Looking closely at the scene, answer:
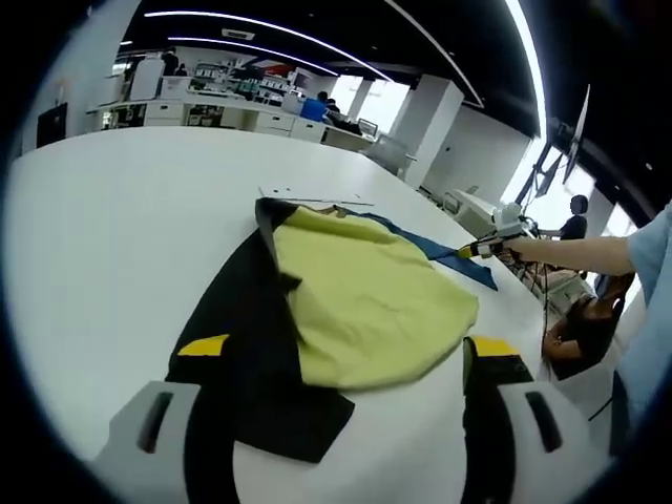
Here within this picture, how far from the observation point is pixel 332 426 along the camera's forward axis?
0.437 ft

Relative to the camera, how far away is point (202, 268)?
209 mm

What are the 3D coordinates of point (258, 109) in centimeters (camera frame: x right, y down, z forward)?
(-88.7, -138.9, 180.3)

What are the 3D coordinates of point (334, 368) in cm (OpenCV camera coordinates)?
(-1.0, 10.4, 17.1)

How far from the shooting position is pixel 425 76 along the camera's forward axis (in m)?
3.500

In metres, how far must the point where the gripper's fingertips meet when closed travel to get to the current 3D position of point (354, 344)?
0.094

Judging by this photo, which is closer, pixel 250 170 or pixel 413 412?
pixel 413 412

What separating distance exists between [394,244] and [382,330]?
21.4 cm

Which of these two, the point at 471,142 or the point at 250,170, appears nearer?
the point at 250,170

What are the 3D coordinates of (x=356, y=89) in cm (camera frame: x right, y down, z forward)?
(31.1, -487.4, 561.8)

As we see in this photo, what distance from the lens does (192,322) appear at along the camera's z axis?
0.495ft

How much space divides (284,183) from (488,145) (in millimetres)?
5281

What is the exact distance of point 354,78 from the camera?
5.595 metres

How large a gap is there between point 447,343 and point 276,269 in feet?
0.721

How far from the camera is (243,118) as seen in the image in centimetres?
225.5

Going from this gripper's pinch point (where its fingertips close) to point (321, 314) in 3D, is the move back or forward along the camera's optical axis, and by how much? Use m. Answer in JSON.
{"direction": "forward", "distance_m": 0.081}

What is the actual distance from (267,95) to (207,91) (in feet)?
5.977

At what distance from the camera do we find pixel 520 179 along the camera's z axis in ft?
11.454

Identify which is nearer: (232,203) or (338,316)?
(338,316)

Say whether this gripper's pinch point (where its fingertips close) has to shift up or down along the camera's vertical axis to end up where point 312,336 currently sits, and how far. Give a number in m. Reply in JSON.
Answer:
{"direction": "down", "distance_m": 0.031}

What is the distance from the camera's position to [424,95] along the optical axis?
3.625 meters

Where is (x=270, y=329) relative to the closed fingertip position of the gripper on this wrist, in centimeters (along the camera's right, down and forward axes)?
(-6.3, 2.1, 5.1)

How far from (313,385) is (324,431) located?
0.135ft

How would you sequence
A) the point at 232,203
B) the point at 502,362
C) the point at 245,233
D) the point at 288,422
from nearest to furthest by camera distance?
the point at 502,362 < the point at 288,422 < the point at 245,233 < the point at 232,203

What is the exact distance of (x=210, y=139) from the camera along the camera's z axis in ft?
1.845

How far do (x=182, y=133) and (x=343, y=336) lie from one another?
0.802 metres

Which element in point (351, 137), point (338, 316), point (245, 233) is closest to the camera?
point (338, 316)
